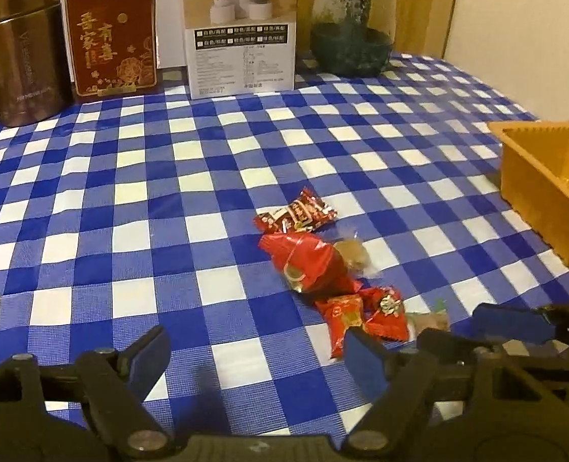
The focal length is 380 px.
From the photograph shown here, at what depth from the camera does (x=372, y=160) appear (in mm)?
355

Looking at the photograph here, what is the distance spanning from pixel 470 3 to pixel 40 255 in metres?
0.79

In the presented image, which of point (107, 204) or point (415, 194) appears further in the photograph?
point (415, 194)

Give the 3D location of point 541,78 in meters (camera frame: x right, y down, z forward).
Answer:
(0.439, -0.258, 0.488)

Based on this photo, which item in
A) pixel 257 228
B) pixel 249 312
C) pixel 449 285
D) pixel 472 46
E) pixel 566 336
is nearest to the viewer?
pixel 566 336

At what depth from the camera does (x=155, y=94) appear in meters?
0.44

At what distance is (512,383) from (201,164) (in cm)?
30.2

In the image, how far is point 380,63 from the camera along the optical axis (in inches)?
20.23

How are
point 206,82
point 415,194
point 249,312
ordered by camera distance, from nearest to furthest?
point 249,312 < point 415,194 < point 206,82

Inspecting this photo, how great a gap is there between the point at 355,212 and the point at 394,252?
4.8 cm

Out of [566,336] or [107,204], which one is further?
[107,204]

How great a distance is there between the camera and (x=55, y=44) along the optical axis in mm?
353

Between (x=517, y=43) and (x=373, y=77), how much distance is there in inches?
11.68

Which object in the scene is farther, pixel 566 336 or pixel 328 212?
pixel 328 212

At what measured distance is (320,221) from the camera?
27.9cm

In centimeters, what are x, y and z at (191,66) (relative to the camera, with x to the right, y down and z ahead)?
(-10.9, -19.7, 41.1)

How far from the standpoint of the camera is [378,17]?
1.510 feet

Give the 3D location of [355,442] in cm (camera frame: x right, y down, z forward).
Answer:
(1.3, 3.8, 5.9)

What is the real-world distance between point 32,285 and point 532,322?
0.30m

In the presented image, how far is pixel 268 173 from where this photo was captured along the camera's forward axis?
32.6 centimetres

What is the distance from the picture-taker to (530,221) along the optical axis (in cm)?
29.8

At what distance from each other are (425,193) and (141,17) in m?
0.37

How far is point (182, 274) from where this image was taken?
0.770 ft
